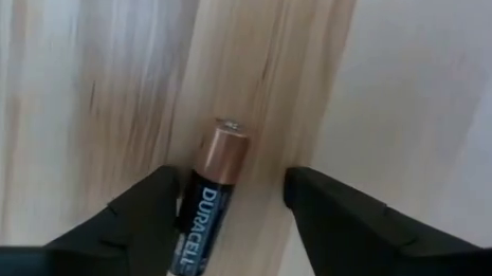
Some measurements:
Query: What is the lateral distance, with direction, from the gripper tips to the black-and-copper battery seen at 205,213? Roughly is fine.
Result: For the fingers to line up with the black-and-copper battery seen at 205,213, the hand should shift 9 millimetres to the left.
